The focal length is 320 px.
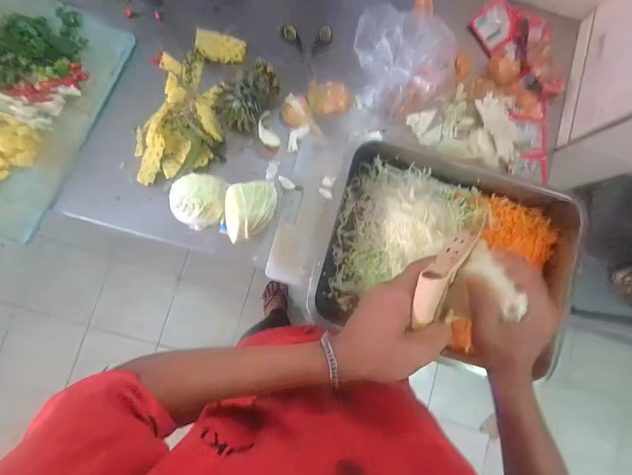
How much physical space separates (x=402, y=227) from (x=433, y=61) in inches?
11.65

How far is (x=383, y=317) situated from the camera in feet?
1.022

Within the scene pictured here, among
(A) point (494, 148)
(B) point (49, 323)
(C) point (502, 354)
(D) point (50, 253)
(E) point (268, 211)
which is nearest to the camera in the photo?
(C) point (502, 354)

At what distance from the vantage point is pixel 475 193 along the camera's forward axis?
0.601 m

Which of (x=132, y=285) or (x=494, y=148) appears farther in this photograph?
(x=132, y=285)

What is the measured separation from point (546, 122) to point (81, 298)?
2.038 meters

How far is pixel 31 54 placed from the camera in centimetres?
53.2

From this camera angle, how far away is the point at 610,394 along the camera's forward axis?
5.356ft

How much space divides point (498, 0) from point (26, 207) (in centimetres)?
95.3

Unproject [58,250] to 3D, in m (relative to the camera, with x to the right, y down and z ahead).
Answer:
(-1.153, 0.057, 1.432)

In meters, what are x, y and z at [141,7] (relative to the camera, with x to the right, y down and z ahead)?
(-0.333, -0.439, 0.612)

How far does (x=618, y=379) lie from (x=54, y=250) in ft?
9.156

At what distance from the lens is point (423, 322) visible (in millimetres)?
303

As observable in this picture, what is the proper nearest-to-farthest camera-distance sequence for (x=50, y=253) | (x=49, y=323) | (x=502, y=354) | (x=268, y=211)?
(x=502, y=354)
(x=268, y=211)
(x=50, y=253)
(x=49, y=323)

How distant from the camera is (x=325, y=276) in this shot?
0.588m

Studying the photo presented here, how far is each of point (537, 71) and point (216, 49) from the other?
0.630 m

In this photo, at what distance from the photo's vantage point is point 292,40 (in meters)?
0.628

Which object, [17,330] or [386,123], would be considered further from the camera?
[17,330]

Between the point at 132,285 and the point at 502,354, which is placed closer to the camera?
the point at 502,354

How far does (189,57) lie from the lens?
0.597 metres

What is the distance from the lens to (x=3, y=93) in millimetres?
529

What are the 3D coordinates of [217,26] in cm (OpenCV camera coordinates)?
(-19.8, -42.6, 64.5)

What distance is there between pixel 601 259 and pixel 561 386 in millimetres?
1226
